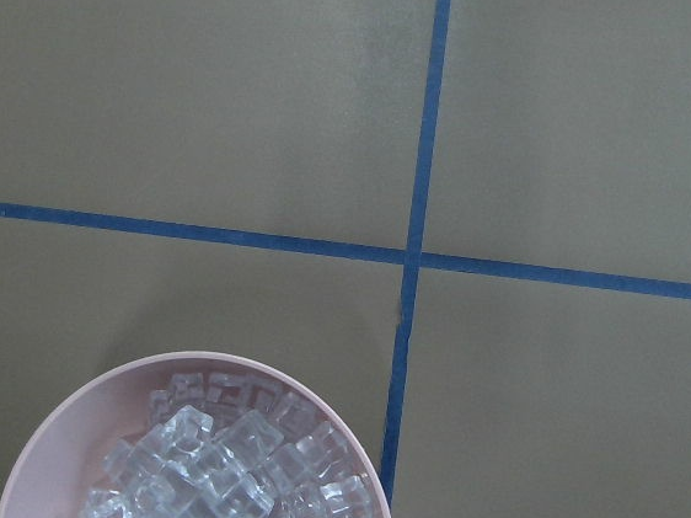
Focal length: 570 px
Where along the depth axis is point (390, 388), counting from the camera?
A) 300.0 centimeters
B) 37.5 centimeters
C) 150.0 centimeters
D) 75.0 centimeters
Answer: B) 37.5 centimeters
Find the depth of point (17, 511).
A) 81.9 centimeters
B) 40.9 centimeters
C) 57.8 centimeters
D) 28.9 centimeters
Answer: D) 28.9 centimeters
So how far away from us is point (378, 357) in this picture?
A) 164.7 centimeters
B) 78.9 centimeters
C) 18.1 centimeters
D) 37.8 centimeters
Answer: D) 37.8 centimeters
